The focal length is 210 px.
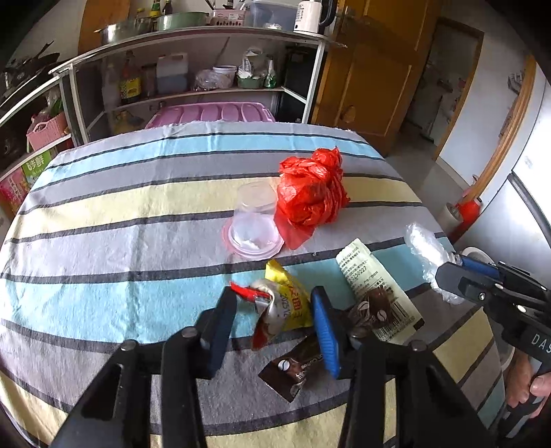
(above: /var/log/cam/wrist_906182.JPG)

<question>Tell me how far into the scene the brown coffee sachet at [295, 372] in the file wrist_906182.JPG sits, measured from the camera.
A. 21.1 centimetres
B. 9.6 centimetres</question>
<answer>B</answer>
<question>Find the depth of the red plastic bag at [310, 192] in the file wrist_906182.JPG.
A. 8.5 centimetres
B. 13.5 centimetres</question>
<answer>B</answer>
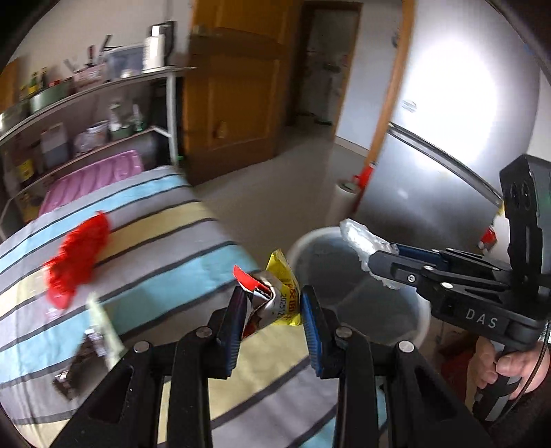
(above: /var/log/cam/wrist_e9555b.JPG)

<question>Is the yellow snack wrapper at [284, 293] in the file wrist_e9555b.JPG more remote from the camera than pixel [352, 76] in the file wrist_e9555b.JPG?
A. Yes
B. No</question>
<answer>B</answer>
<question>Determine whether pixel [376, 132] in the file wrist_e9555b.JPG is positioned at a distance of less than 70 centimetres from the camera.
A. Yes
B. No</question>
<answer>B</answer>
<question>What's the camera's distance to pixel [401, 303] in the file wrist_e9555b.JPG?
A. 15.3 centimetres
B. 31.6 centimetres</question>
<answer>B</answer>
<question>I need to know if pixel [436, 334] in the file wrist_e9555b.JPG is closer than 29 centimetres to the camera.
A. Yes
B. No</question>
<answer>B</answer>
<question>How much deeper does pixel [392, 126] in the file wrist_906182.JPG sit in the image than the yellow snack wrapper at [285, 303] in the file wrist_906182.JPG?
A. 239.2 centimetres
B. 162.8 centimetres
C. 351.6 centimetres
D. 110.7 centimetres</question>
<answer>D</answer>
